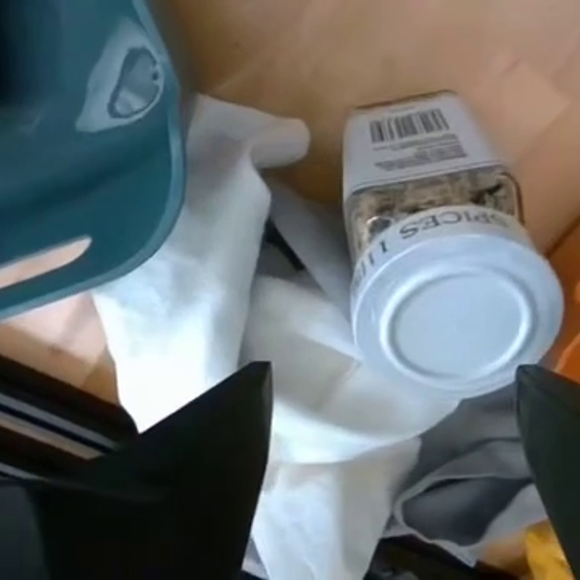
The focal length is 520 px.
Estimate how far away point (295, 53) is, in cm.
17.9
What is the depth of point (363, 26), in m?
0.17
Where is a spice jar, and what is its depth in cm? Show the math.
Location: (455, 289)
Opposite edges: (355, 264), (525, 230)
Apparent size = sqrt((525 - 355)^2 + (264 - 230)^2) = 173 px
Real size ≈ 3.6 cm
Distance from the camera = focal length * real size / apparent size = 520 * 3.6 / 173 = 10.8 cm
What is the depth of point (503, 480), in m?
0.25
